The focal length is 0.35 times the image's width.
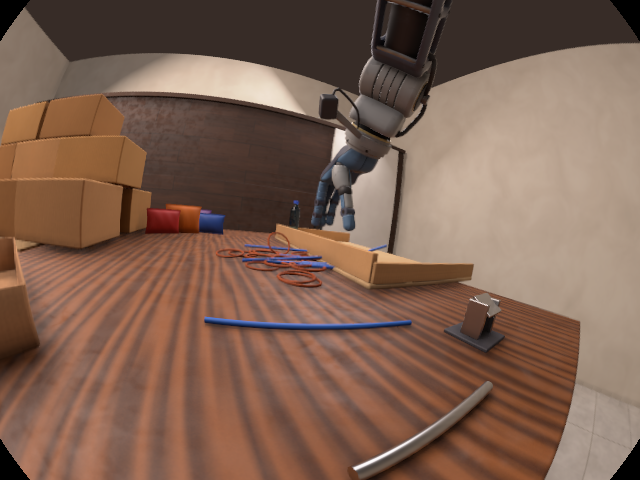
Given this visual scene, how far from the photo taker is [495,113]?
1560mm

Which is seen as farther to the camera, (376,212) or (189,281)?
(376,212)

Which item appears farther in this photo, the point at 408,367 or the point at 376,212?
the point at 376,212

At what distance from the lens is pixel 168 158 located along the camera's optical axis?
5.510 feet

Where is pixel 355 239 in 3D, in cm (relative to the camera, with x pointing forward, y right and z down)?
(259.8, 41.0, -0.6)

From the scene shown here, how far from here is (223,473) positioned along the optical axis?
0.085 m

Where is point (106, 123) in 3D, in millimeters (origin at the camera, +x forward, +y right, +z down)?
(629, -1012, -552)

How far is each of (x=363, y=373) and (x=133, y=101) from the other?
8.795 ft

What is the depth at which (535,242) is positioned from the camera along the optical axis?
128.9cm

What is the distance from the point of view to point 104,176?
0.590 meters

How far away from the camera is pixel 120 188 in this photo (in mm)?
680

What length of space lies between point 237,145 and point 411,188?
2130 millimetres

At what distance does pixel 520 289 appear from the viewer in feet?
4.527

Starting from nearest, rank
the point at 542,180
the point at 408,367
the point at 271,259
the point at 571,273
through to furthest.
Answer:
the point at 408,367 < the point at 271,259 < the point at 571,273 < the point at 542,180

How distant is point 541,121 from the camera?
1119 millimetres

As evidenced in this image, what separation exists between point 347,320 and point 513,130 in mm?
2368

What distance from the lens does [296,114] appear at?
6.861 feet

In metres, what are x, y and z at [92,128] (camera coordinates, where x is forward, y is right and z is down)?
(0.528, -0.971, -0.476)

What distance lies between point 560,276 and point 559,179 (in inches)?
30.84

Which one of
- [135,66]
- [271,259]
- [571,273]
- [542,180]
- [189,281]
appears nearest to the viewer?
[189,281]

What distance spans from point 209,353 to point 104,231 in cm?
78.1

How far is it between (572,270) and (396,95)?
203.4cm

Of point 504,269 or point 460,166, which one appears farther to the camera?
point 460,166
